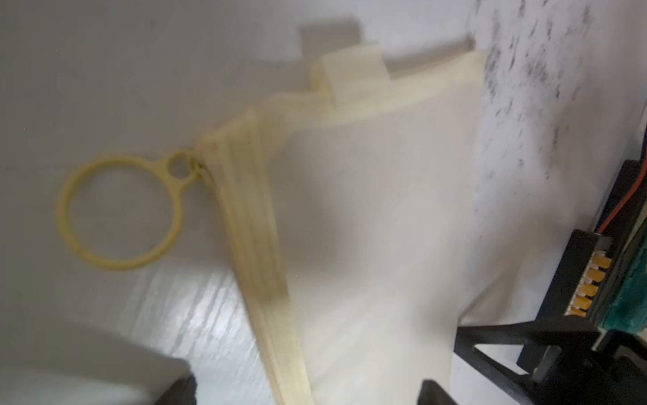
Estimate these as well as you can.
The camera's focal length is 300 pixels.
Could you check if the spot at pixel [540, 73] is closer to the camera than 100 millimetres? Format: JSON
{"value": false}
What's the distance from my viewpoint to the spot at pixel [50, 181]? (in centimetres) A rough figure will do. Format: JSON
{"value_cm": 6}
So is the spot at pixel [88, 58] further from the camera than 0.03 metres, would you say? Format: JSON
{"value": true}
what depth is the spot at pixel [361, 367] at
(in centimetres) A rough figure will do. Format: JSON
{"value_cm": 14}
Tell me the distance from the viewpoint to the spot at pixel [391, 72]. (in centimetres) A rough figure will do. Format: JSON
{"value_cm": 11}
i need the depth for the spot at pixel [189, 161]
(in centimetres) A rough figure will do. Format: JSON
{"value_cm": 8}
